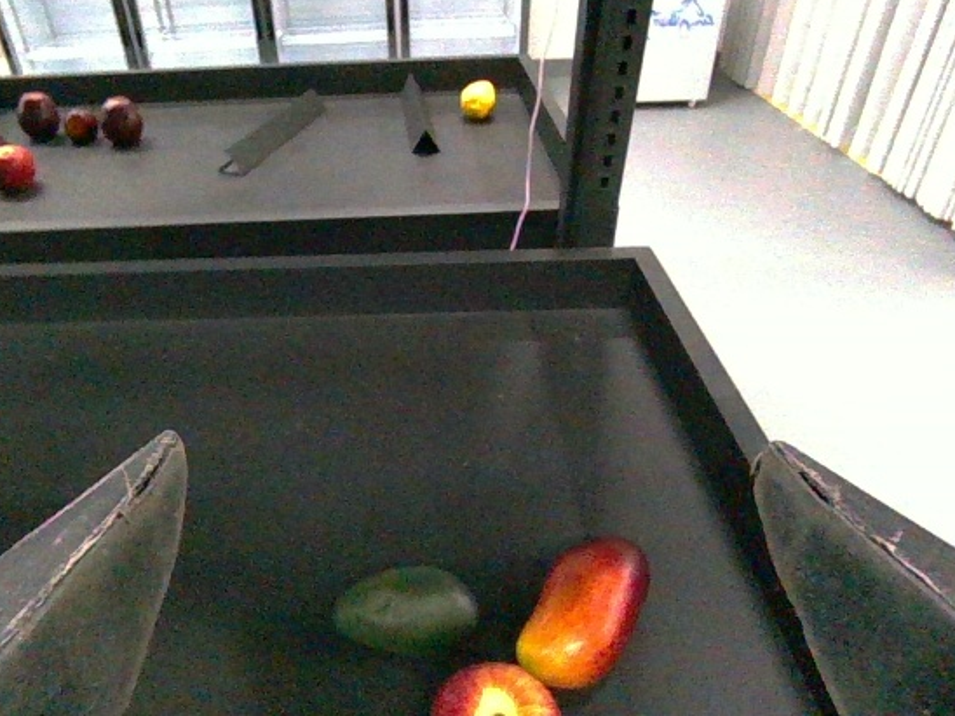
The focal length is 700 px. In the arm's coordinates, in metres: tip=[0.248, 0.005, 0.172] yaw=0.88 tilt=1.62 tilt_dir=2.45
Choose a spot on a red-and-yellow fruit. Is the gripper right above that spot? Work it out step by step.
Red-and-yellow fruit: pixel (574, 638)
Spot straight below the gripper: below the image
Offset right in the image ≈ 0.085 m
Offset up in the image ≈ 0.220 m
Image right, in the arm's axes = (cos(yaw), sin(yaw)) = (cos(0.88), sin(0.88)) = (0.637, 0.771)
Image up, in the arm's axes = (-sin(yaw), cos(yaw)) = (-0.771, 0.637)
Move = offset right × image right + offset up × image up = 0.085 × (0.637, 0.771) + 0.220 × (-0.771, 0.637) = (-0.115, 0.206) m
Target = tip + move = (0.248, 0.005) + (-0.115, 0.206) = (0.133, 0.211) m
Length of the move = √((-0.115)² + 0.206²) = 0.236 m
Lined up (within 0.02 m)? 0.236 ≥ 0.02, so no
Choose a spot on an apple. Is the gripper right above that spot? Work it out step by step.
Apple: pixel (485, 688)
Spot straight below the gripper: below the image
Offset right in the image ≈ 0.024 m
Offset up in the image ≈ 0.180 m
Image right, in the arm's axes = (cos(yaw), sin(yaw)) = (cos(0.88), sin(0.88)) = (0.637, 0.771)
Image up, in the arm's axes = (-sin(yaw), cos(yaw)) = (-0.771, 0.637)
Move = offset right × image right + offset up × image up = 0.024 × (0.637, 0.771) + 0.180 × (-0.771, 0.637) = (-0.123, 0.133) m
Target = tip + move = (0.248, 0.005) + (-0.123, 0.133) = (0.125, 0.138) m
Length of the move = √((-0.123)² + 0.133²) = 0.181 m
Lined up (within 0.02 m)? 0.181 ≥ 0.02, so no
